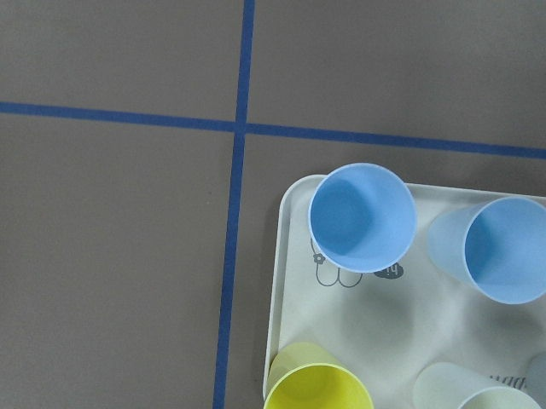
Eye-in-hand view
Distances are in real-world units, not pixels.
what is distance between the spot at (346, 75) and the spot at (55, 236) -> Best guess: 29.5 cm.
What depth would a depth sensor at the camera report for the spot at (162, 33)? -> I'd estimate 35.5 cm.
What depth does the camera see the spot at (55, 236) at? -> It's roughly 34.2 cm from the lens.
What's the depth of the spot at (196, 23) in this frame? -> Estimated at 35.7 cm.
